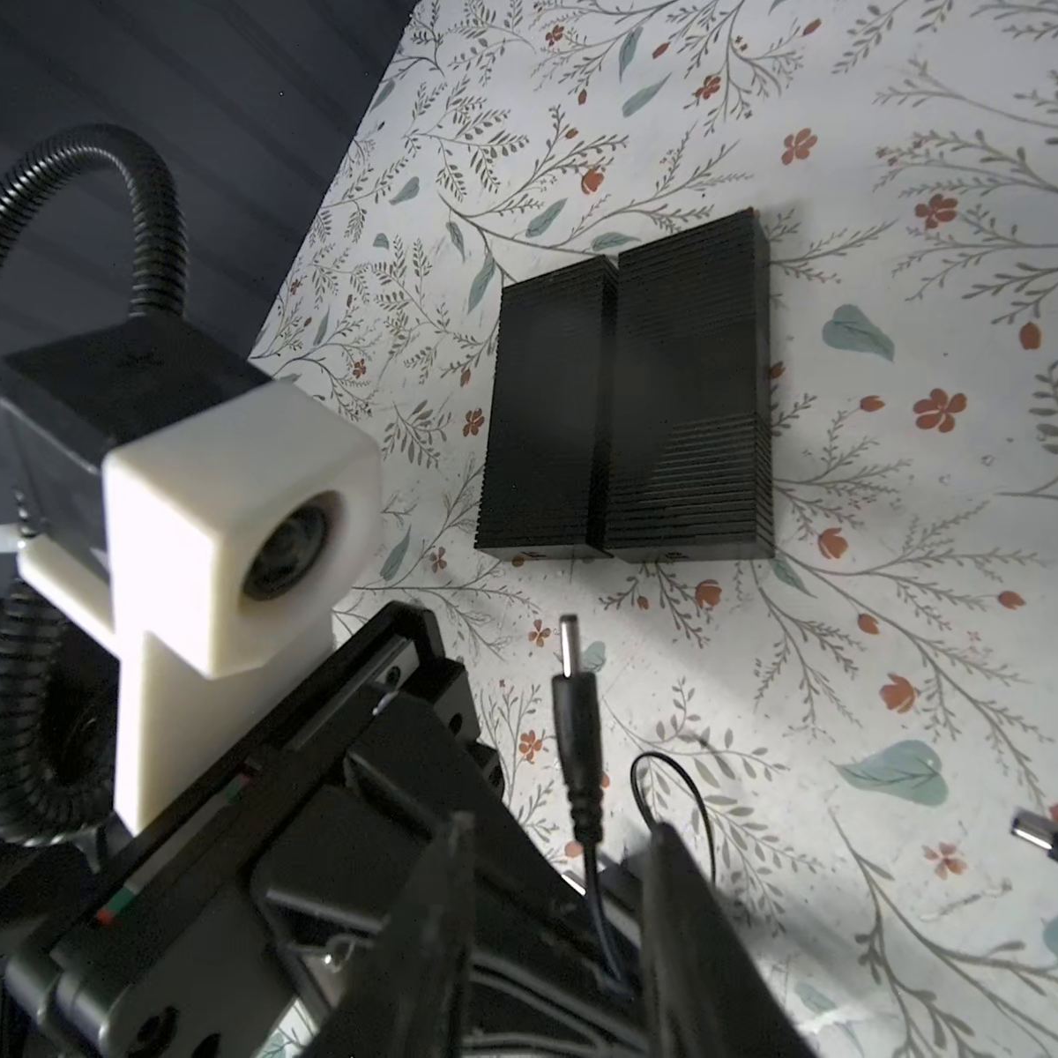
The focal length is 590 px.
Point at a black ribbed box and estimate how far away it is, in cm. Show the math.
Location: (544, 472)
Opposite edges: (540, 557), (551, 272)
Size in pixels = √((551 - 540)² + (557 - 272)²) = 285 px
Physical size ≈ 14.1 cm
Depth = focal length × physical size / size in pixels = 590 × 14.1 / 285 = 29.2 cm
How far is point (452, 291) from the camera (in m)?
0.396
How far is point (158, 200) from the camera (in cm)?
12.9
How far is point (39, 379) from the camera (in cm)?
7.9
